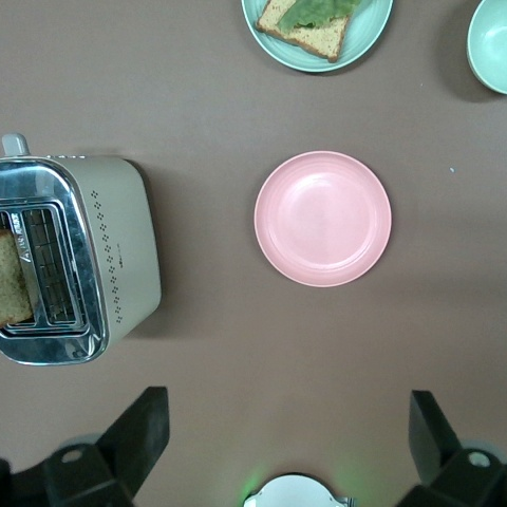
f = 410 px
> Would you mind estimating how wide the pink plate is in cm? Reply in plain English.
Close to 20.3 cm.
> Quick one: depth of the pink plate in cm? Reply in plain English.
Maybe 61.4 cm.
